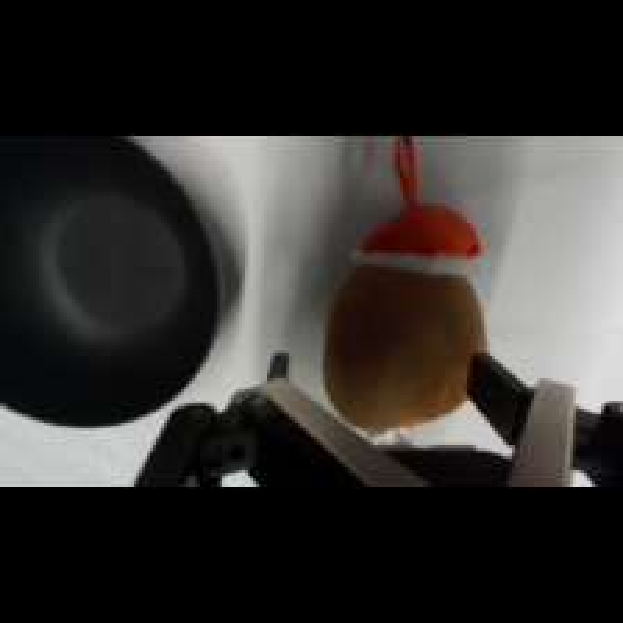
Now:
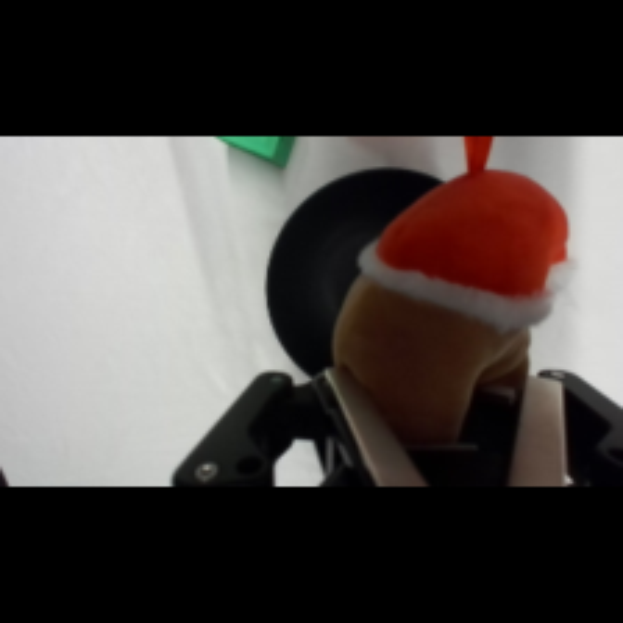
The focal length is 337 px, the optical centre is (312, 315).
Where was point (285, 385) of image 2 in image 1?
on the gripper
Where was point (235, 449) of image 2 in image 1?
on the gripper
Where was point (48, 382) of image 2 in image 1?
out of view
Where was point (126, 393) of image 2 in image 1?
out of view
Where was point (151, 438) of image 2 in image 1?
out of view
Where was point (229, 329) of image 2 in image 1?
out of view
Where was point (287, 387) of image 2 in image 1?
on the gripper
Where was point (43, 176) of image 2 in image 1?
out of view
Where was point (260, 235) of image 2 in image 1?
out of view
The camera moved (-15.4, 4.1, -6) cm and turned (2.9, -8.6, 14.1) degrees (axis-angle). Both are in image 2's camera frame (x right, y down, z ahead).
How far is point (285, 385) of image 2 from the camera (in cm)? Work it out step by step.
Same point in image 1: it moves with the camera, so can't triangulate
Estimated depth ~ 11.1 cm
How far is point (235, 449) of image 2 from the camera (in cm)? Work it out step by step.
Same point in image 1: it moves with the camera, so can't triangulate
Estimated depth ~ 8.4 cm
